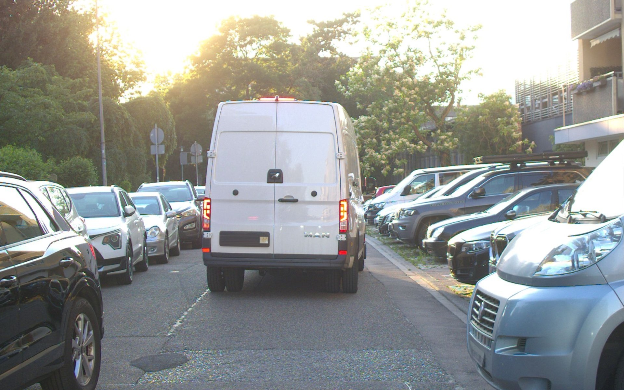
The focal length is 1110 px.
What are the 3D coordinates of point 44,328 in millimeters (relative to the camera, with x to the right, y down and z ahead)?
(-1578, 815, 6627)

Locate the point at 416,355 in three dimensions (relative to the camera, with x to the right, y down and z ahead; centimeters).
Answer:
(95, 147, 999)

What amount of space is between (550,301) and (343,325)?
563 cm

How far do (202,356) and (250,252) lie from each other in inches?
173

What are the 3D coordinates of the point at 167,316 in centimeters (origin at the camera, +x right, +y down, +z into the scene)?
(-164, 143, 1277)

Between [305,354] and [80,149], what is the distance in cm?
3803

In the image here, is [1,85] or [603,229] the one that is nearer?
[603,229]

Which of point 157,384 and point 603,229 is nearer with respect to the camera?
point 603,229

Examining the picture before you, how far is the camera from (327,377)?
886 centimetres

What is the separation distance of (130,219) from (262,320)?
222 inches

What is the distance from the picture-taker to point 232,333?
1119 cm

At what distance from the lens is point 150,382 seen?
8.81 m

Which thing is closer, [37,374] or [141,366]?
[37,374]

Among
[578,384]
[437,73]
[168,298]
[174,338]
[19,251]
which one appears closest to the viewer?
[578,384]

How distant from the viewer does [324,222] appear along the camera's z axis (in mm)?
14100

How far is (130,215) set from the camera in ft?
57.4

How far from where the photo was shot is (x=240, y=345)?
34.4 feet

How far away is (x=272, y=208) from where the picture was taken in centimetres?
1422

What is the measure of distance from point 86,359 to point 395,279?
10.9 m

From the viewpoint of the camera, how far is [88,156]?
47.1 meters

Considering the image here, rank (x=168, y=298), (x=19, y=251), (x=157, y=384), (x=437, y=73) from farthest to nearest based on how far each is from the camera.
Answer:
1. (x=437, y=73)
2. (x=168, y=298)
3. (x=157, y=384)
4. (x=19, y=251)

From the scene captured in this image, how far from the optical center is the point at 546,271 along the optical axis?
21.7ft

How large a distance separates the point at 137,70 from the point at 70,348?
68.7 meters
